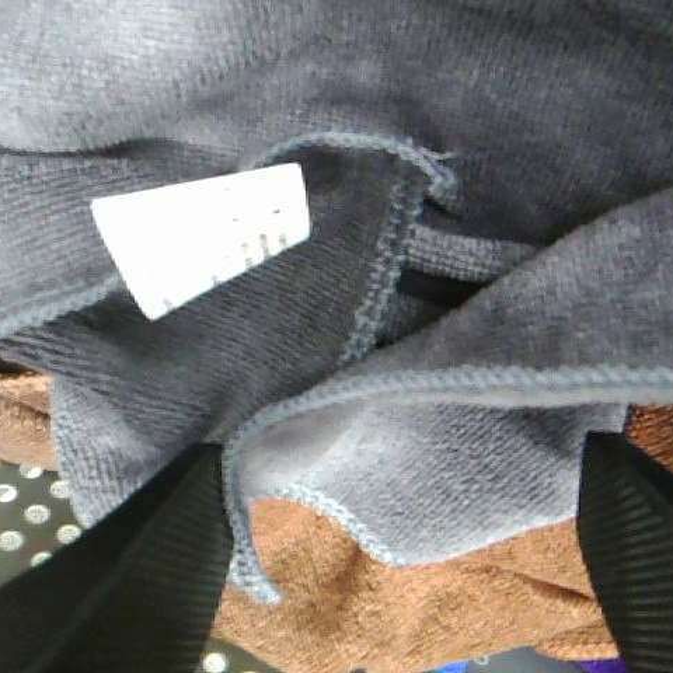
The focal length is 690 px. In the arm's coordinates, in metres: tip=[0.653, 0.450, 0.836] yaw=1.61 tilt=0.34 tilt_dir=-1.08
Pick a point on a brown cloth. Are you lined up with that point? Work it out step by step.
Brown cloth: pixel (355, 610)
Spot straight below the gripper: (428, 416)
Error right in the picture ≈ -0.014 m
Error up in the picture ≈ -0.059 m
Picture right, in the arm's axes = (cos(yaw), sin(yaw)) = (cos(1.61), sin(1.61)) = (-0.039, 0.999)
Picture up, in the arm's axes = (-sin(yaw), cos(yaw)) = (-0.999, -0.039)
Move = error right · picture right + error up · picture up = -0.014 · (-0.039, 0.999) + (-0.059) · (-0.999, -0.039) = (0.059, -0.012) m
New position = tip + move = (0.653, 0.450) + (0.059, -0.012) = (0.712, 0.438) m
Distance to move = √(0.059² + (-0.012)²) = 0.060 m
Lined up (within 0.02 m)? 0.060 ≥ 0.02, so no
